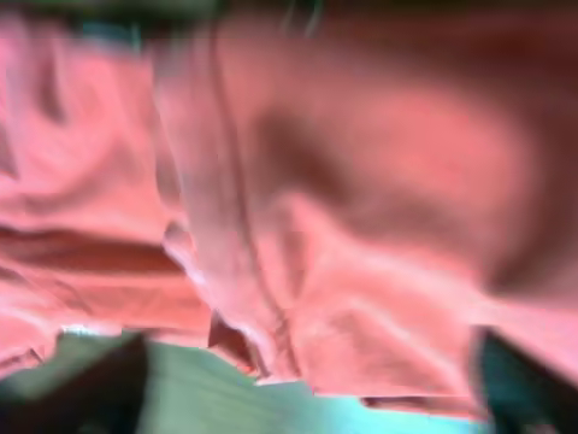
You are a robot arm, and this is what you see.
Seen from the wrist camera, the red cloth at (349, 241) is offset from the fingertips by 15 millimeters right.
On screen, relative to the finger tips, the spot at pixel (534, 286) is higher.
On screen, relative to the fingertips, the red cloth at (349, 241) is higher.
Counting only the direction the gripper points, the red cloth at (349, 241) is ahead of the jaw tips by 64 millimeters.
